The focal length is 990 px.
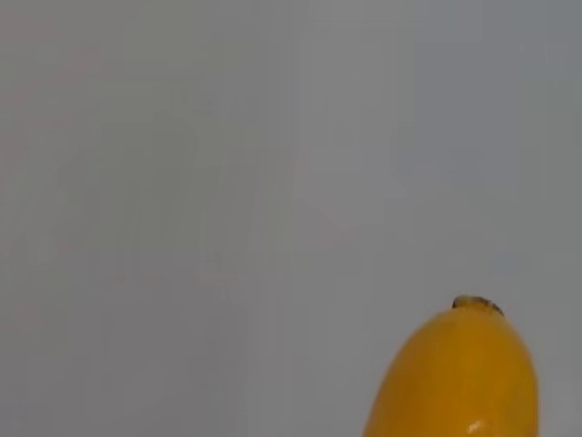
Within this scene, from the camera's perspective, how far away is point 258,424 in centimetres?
51.8

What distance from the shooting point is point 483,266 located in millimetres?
635

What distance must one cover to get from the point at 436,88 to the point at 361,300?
0.121 m

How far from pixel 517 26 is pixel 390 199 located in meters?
0.119

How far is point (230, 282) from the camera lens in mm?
460

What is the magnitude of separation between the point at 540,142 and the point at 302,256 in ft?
0.698

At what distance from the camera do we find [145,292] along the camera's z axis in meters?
0.412

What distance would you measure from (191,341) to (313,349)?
10.3 cm

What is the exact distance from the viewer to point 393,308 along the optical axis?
0.576 meters

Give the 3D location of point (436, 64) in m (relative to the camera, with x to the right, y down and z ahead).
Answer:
(0.073, -0.079, 0.519)

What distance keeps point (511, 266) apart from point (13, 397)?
38.3 cm

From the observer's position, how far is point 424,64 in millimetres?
512

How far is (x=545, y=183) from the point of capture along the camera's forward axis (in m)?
0.659

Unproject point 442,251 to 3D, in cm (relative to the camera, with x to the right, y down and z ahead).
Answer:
(8.9, 2.0, 59.7)

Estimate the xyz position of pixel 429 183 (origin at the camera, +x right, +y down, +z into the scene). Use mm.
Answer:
(76, -19, 562)

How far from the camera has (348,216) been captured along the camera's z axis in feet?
1.688

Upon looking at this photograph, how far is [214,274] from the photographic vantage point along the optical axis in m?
0.447
